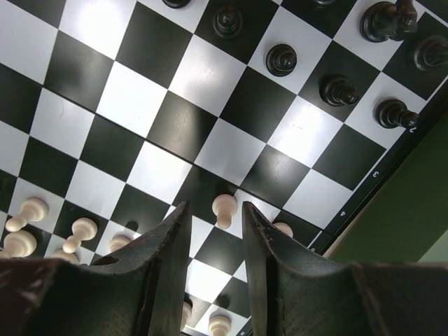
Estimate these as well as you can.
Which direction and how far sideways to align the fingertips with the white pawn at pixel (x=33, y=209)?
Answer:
left by 11.9 cm
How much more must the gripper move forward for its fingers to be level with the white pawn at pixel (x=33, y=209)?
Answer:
around 1.3 cm
